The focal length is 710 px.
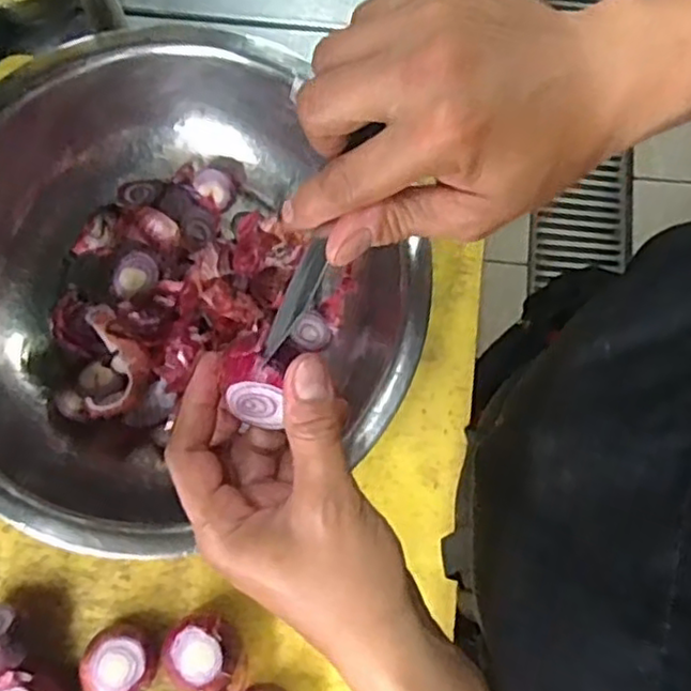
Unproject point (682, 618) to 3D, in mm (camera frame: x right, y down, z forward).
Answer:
(103, 83, 223)

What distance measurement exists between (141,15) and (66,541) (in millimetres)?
428

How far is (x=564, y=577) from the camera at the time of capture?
27.2cm

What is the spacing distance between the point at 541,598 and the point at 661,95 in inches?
7.80

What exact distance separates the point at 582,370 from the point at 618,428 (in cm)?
4.3

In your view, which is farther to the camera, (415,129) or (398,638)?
(398,638)

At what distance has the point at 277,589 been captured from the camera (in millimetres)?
283

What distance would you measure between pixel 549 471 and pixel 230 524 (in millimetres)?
135

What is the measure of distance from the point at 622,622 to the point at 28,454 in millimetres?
363

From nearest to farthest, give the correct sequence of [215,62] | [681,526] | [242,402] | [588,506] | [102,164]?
1. [681,526]
2. [588,506]
3. [242,402]
4. [215,62]
5. [102,164]

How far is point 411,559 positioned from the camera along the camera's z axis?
48.6 centimetres

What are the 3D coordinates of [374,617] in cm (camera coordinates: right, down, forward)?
(1.1, 10.6, 28.0)

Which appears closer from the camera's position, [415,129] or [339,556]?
[415,129]

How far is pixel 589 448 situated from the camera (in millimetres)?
290

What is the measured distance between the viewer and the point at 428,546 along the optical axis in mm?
489

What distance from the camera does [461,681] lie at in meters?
0.296

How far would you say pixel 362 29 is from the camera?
259 mm

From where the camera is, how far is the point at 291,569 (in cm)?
27.9

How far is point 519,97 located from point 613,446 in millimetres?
137

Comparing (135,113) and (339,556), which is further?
(135,113)

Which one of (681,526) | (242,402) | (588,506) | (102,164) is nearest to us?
(681,526)

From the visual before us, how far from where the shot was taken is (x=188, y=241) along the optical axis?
20.47 inches

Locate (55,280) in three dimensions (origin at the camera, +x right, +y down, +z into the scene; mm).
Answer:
(-213, -48, 511)
